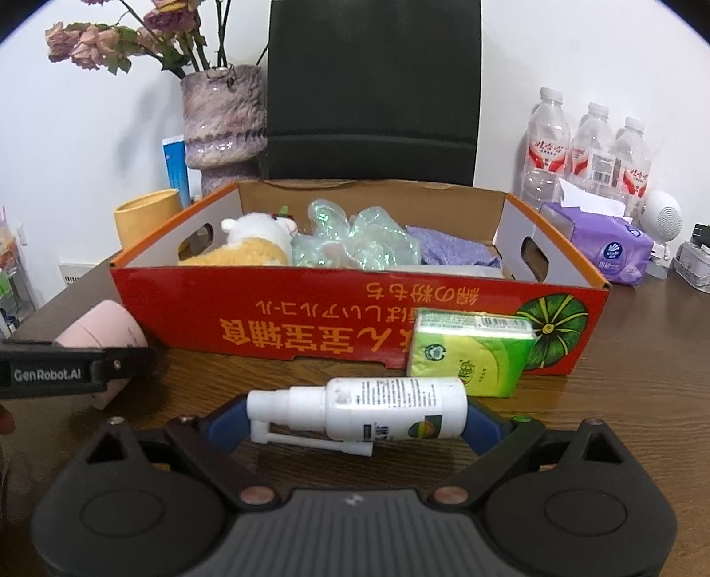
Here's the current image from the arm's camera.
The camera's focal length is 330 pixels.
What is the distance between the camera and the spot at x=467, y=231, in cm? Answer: Approximately 36.2 centimetres
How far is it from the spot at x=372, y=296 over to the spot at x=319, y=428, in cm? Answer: Approximately 7.5 centimetres
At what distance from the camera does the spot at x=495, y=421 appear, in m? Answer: Approximately 0.100 metres
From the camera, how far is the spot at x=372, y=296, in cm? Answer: Approximately 17.0 centimetres
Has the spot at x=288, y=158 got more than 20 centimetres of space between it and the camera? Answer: Yep
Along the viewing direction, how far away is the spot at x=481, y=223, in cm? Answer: Approximately 35.4 centimetres
